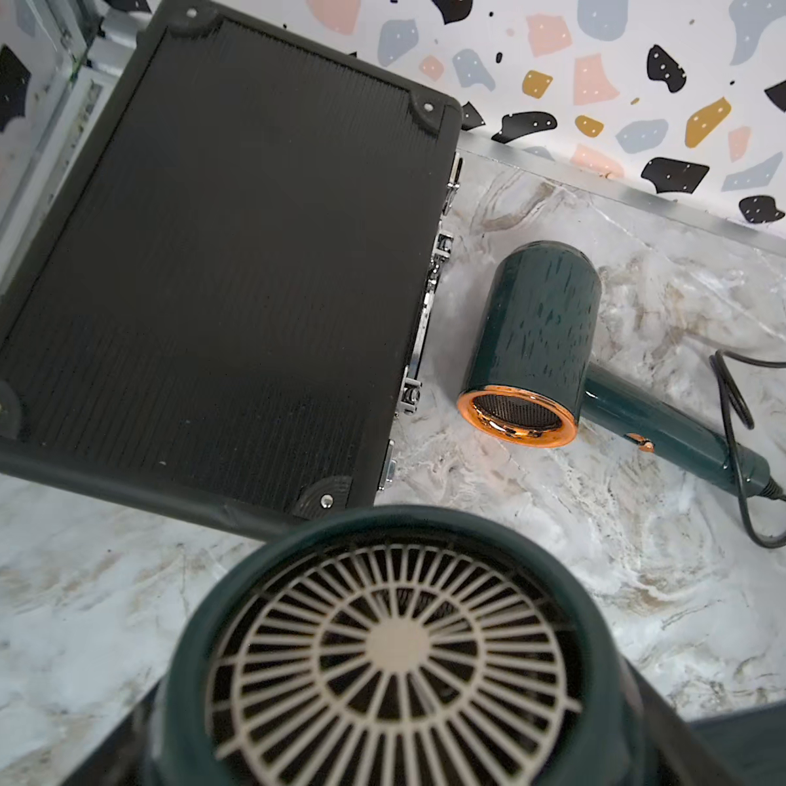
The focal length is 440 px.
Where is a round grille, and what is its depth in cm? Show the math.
Location: (397, 661)
Edges: (212, 663), (578, 663)
Size in the image = 578 - 212 = 366 px
Physical size ~ 5.7 cm
Depth = focal length * physical size / size in the image = 440 * 5.7 / 366 = 6.9 cm
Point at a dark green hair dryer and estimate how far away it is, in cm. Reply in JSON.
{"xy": [532, 383], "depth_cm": 24.8}
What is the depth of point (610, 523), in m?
0.315
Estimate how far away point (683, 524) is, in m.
0.327
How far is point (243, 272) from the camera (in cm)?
24.2
